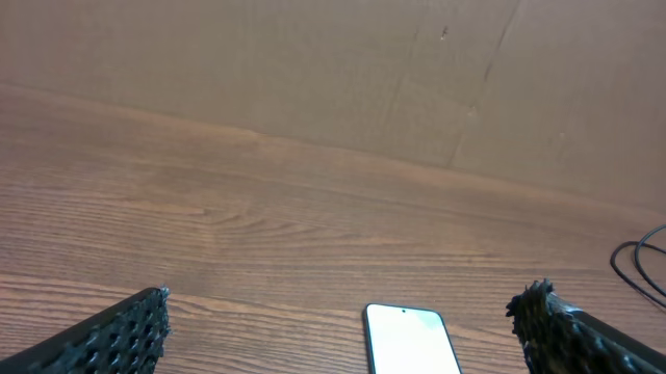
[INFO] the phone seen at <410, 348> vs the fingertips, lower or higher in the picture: lower
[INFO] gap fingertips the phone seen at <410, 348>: 23 cm
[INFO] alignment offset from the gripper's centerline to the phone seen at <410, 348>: right: 7 cm / down: 18 cm
